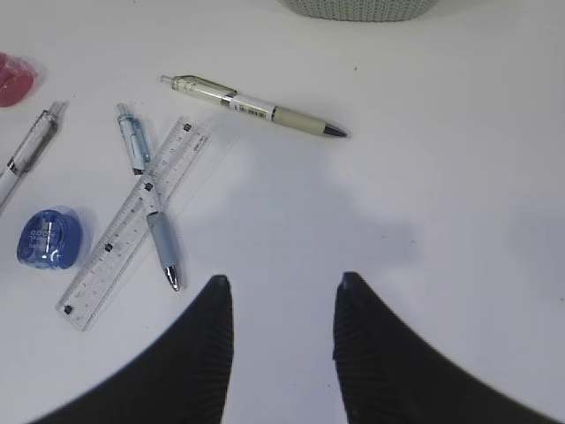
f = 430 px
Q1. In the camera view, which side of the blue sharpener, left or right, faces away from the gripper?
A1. left

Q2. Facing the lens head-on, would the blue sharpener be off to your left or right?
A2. right

